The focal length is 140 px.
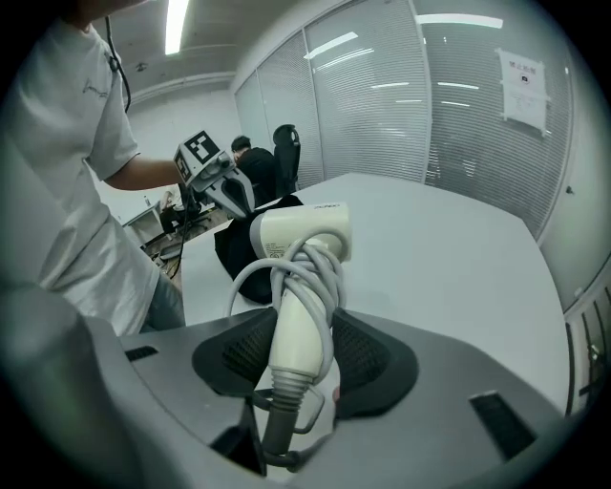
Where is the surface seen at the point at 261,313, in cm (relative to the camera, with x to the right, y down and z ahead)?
(-2.9, 4.4, 8.3)

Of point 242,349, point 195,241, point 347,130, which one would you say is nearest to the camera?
point 242,349

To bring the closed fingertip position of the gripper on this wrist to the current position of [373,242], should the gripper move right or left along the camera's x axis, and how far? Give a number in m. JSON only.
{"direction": "right", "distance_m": 0.145}

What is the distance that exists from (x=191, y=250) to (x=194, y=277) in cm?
13.5

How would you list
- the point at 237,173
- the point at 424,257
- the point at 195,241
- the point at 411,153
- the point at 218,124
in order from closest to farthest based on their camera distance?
the point at 424,257 → the point at 237,173 → the point at 195,241 → the point at 411,153 → the point at 218,124

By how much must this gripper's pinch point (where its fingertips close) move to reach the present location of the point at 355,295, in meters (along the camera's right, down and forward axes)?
(0.077, 0.024, 0.095)

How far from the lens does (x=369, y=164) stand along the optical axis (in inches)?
42.52

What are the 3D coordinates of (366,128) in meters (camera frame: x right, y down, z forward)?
(0.458, -0.908, 0.929)

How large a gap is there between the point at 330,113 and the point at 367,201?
1.18m

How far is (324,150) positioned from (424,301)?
153.6cm

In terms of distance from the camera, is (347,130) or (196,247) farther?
(347,130)

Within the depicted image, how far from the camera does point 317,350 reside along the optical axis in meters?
0.07

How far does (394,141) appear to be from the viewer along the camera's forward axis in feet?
2.76

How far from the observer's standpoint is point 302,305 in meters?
0.09

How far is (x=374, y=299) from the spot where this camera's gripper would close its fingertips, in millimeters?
134

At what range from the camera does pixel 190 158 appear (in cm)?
18.5

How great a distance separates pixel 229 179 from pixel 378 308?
0.35 meters

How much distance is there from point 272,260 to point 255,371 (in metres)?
0.07

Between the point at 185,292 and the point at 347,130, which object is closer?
the point at 185,292

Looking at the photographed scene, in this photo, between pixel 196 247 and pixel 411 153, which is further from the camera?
pixel 411 153

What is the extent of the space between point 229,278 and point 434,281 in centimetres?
36.8

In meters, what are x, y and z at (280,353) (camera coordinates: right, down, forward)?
(-0.016, 0.064, 0.071)

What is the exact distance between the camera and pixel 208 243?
0.38 metres

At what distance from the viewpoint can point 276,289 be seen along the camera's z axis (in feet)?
0.32

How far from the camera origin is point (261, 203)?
47.05 inches

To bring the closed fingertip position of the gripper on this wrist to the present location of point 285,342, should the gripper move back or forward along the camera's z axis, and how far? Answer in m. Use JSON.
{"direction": "back", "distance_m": 0.031}

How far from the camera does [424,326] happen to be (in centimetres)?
14.1
